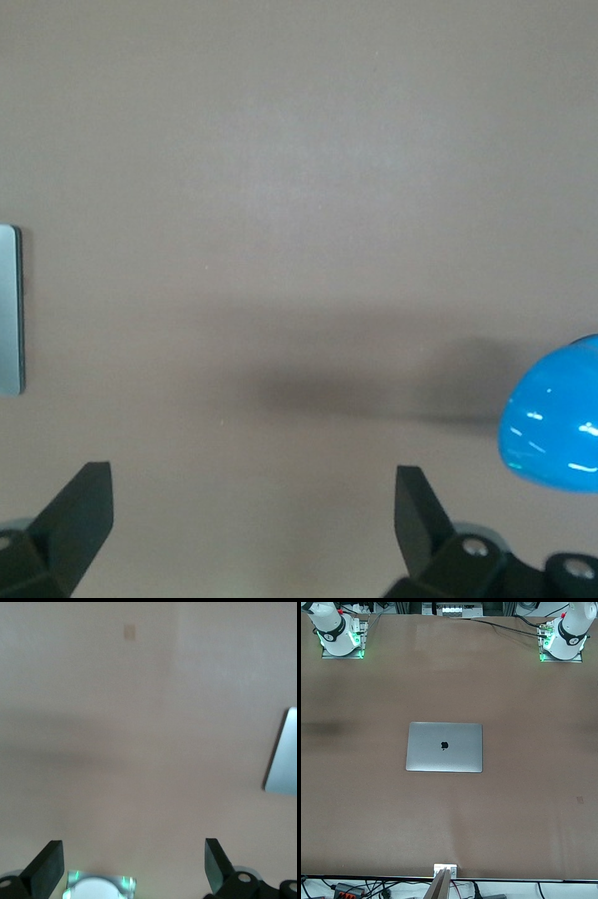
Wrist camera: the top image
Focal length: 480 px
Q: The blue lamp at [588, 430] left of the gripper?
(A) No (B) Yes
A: (A)
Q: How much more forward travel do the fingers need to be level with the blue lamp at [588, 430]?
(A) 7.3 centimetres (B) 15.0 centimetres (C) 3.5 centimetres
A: (B)
